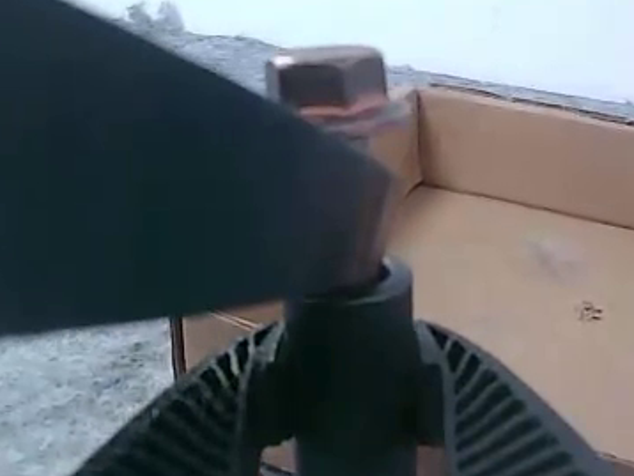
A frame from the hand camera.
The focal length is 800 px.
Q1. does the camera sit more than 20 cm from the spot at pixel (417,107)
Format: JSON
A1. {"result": true}

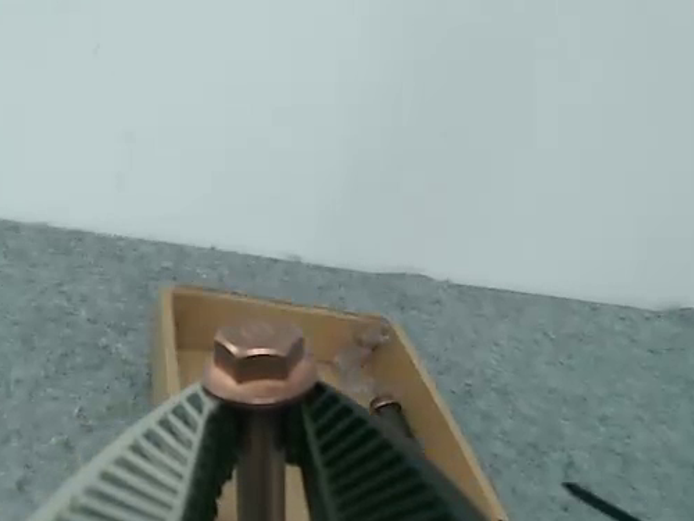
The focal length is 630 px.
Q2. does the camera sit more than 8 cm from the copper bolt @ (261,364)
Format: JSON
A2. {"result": true}

